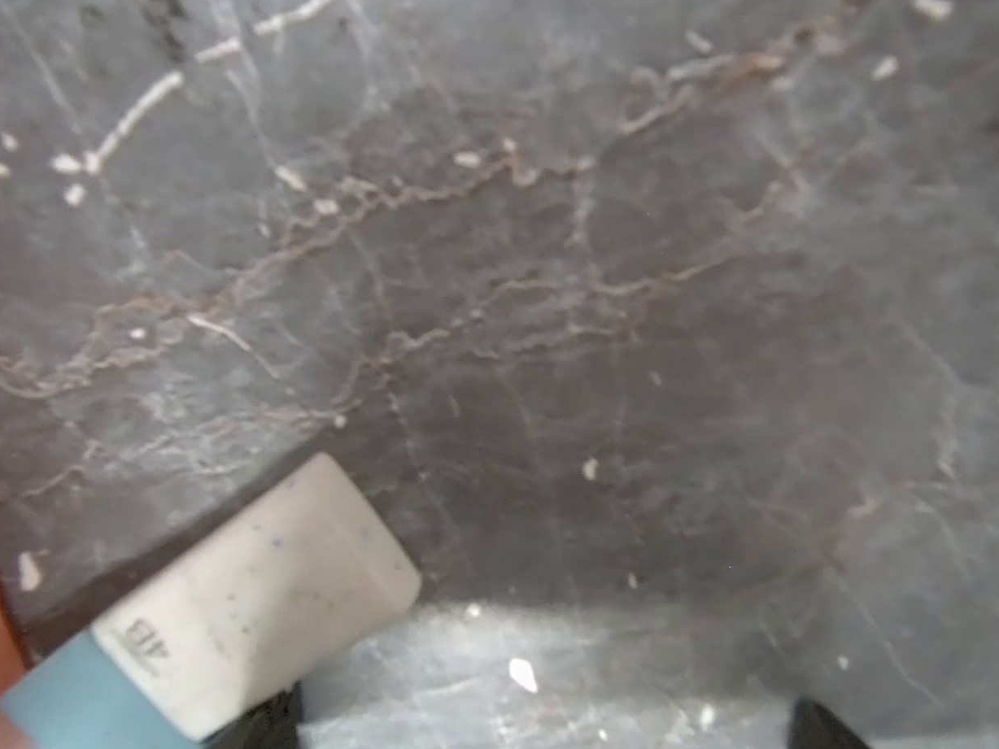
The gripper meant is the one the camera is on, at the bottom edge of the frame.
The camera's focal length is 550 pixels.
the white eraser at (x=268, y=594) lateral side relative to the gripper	left
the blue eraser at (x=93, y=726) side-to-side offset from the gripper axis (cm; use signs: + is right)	-8
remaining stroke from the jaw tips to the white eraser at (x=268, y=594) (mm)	7
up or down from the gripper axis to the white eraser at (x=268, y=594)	up
